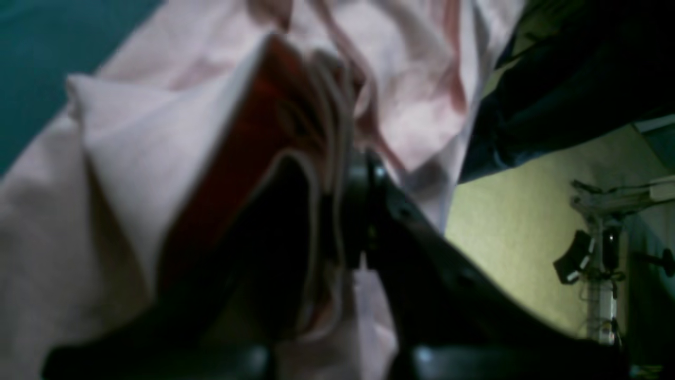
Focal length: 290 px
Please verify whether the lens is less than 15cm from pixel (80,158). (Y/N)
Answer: Y
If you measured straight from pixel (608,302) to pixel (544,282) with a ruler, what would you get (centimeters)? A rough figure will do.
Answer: 32cm
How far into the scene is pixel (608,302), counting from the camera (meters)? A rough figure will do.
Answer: 1.22m
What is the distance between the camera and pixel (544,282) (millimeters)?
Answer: 1189mm
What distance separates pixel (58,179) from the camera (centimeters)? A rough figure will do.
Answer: 11cm
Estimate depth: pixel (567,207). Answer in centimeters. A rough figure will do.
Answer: 137cm
